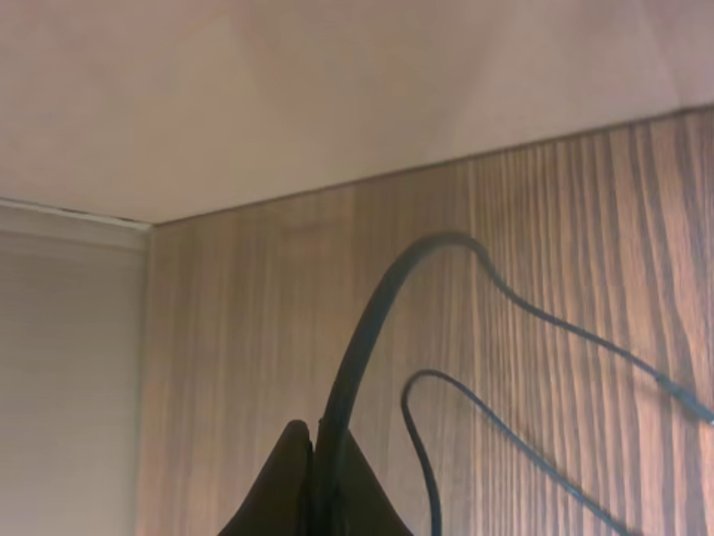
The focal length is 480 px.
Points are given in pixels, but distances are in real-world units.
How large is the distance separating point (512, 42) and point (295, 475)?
22.8 centimetres

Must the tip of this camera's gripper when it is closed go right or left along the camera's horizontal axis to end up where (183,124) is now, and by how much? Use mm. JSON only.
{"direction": "left", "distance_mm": 115}

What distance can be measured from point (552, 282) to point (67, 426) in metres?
0.62

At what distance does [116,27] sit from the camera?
21.4cm

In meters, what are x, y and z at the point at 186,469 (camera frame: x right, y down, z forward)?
(-0.219, 0.259, 0.601)

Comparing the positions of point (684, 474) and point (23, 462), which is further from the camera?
point (23, 462)

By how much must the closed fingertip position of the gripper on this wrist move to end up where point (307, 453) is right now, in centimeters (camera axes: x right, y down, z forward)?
(0.0, -0.5, -1.8)

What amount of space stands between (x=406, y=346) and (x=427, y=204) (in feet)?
0.41

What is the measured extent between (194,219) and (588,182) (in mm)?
475

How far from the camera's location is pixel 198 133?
34.7 cm

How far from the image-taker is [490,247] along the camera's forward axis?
0.39m

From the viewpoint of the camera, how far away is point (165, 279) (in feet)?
2.18

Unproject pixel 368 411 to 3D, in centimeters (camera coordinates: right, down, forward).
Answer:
(0.9, 13.1, 44.4)

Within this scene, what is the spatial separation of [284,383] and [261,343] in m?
0.06

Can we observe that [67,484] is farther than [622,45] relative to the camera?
Yes

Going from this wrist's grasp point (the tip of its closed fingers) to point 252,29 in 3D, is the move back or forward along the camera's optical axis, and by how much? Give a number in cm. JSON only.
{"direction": "forward", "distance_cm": 12.3}

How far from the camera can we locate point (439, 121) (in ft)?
1.08

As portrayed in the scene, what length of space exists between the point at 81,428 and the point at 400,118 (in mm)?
597

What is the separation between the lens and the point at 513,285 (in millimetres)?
376

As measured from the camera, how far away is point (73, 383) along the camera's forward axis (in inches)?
24.48

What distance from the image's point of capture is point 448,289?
40.8cm

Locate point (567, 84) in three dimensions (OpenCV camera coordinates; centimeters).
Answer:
(11.6, -10.2, 27.5)

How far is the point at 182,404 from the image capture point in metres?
0.62

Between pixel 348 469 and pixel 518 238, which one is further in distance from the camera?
pixel 518 238

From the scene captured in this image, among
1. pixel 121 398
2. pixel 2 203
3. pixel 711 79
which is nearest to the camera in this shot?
pixel 711 79

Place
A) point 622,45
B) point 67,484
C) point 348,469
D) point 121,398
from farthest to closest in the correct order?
point 121,398 → point 67,484 → point 622,45 → point 348,469

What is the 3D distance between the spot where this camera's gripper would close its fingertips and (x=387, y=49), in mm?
202
